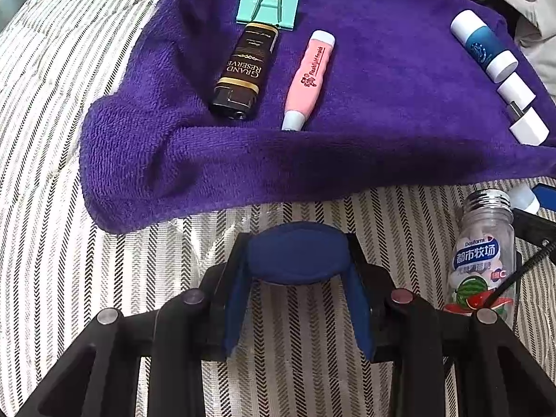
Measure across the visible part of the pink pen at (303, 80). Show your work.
Actual size ≈ 1.6 cm
Edges: (293, 77), (321, 86)
Size in the image = √((321 − 293)² + (86 − 77)²) = 29 px
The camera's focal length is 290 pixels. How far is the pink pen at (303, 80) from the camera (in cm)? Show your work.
Depth = focal length × actual size ÷ size in the image = 290 × 1.6 ÷ 29 = 16.0 cm
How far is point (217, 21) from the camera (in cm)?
17.7
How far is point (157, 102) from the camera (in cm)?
10.6
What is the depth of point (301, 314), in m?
0.116
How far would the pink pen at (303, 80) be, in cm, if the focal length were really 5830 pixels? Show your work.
Depth = focal length × actual size ÷ size in the image = 5830 × 1.6 ÷ 29 = 321.7 cm
